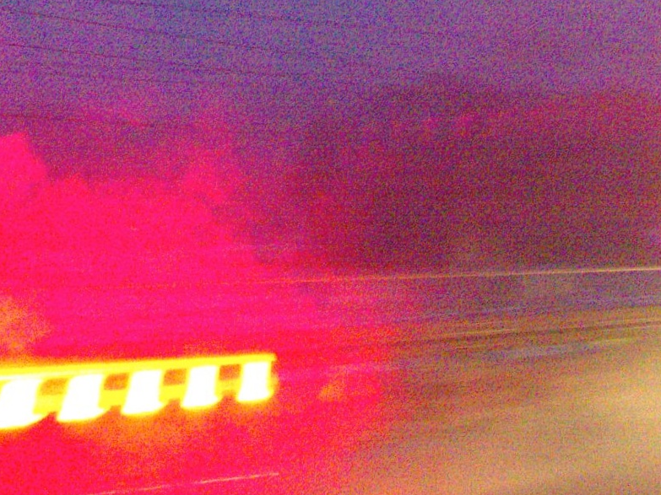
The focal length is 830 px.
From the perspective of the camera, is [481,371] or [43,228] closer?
[43,228]

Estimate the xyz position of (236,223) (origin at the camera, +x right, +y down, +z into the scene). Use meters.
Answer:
(-0.31, -0.08, 2.69)

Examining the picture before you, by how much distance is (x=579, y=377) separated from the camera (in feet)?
26.5

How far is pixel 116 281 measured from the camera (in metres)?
2.30

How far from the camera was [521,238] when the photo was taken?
259ft

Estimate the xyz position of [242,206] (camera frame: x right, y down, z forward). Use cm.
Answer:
(-30, -14, 278)

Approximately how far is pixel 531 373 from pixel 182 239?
6365mm

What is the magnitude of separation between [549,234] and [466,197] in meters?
57.9

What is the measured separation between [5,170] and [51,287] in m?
0.35

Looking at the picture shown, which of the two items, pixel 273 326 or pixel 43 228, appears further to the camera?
pixel 273 326

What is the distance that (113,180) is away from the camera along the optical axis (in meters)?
2.57

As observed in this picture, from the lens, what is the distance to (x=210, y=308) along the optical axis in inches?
97.5

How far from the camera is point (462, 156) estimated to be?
956 inches

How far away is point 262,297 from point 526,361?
6.22 meters

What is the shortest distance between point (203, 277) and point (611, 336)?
374 inches

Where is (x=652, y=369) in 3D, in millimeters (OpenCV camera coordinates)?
(3240, 1183, 8485)

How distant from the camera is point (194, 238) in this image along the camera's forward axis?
8.54 feet

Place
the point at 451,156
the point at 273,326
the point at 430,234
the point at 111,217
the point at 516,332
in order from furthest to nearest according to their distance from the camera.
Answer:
the point at 430,234, the point at 451,156, the point at 516,332, the point at 273,326, the point at 111,217

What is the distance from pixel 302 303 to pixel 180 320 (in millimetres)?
426

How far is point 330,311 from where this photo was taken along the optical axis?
272 centimetres

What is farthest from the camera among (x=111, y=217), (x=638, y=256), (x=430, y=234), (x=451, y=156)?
(x=430, y=234)

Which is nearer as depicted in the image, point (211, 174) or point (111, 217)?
point (111, 217)

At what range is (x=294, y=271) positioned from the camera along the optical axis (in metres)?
2.78
